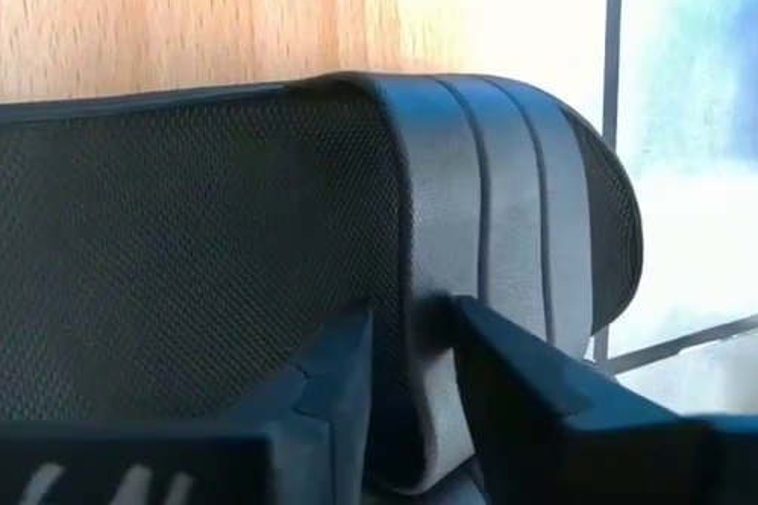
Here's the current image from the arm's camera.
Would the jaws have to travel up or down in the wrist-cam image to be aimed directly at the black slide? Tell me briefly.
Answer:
Shift up.
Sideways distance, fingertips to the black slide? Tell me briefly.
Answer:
It comes to 0.063 metres left.
